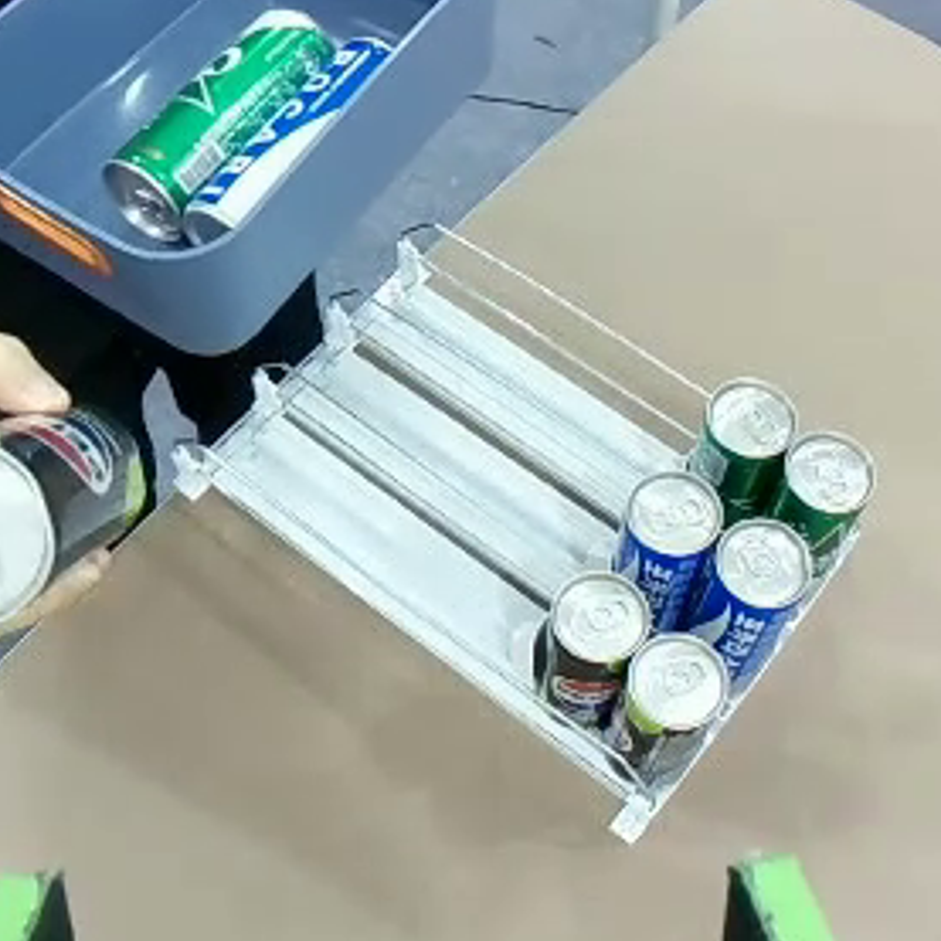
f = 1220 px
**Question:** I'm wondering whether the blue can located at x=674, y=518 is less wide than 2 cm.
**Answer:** No.

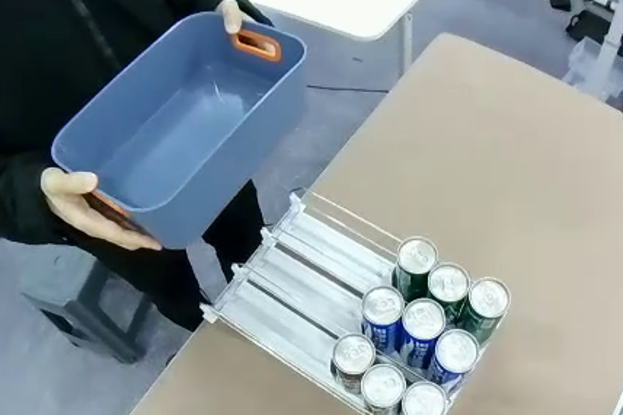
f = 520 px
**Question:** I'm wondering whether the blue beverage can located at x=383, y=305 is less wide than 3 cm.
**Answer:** No.

